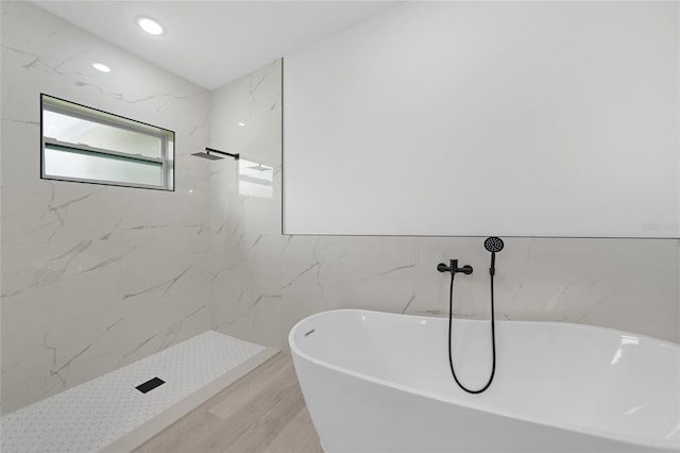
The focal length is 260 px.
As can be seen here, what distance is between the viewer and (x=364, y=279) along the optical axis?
6.01 feet

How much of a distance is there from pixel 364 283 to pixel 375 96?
1.31 meters

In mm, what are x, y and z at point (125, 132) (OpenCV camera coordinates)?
(-1778, -781, 2156)

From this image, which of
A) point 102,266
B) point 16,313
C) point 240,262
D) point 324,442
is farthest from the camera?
point 240,262

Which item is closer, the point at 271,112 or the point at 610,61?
the point at 610,61

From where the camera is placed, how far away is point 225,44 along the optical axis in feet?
6.68

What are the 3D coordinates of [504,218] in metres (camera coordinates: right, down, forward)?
(0.93, -0.05, 1.47)

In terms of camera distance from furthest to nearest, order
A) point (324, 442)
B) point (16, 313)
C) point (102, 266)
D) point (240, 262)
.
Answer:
1. point (240, 262)
2. point (102, 266)
3. point (16, 313)
4. point (324, 442)

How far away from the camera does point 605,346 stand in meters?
1.17

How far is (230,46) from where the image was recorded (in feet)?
6.76

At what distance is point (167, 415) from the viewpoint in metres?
1.47

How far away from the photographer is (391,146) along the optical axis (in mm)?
1760

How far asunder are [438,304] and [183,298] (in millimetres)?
2224

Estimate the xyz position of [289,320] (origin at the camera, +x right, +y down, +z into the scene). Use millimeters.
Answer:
(-415, 773, 2135)

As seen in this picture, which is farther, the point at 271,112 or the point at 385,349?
the point at 271,112

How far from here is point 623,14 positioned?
4.06ft

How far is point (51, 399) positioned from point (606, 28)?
3.73m

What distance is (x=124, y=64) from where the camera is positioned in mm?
2035

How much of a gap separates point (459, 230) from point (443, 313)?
0.52 m

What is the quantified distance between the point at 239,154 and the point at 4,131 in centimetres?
137

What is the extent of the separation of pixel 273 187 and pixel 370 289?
1.18 m

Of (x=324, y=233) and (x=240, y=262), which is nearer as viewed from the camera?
(x=324, y=233)

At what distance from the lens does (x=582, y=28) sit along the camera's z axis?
4.27 ft
